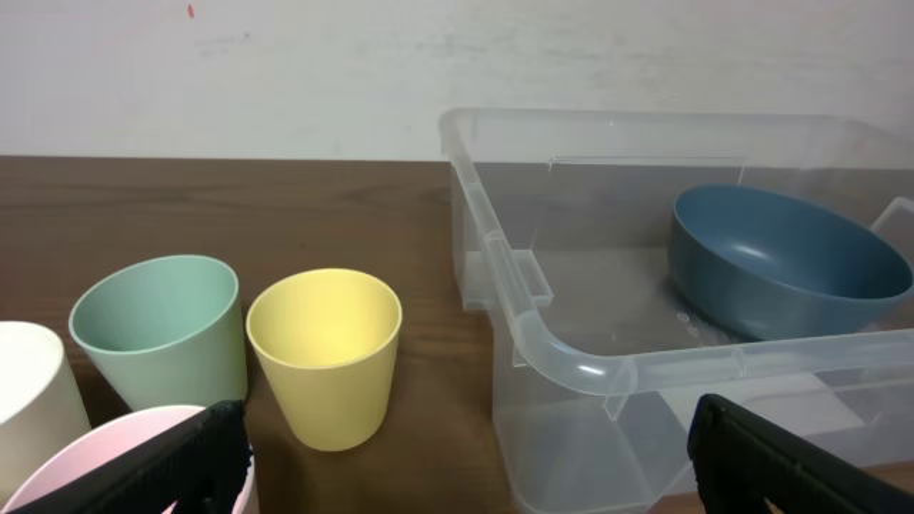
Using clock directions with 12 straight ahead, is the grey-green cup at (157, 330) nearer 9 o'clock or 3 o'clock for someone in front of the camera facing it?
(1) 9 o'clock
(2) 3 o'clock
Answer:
(2)
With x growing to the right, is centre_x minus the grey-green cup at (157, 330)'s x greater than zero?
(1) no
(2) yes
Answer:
(2)
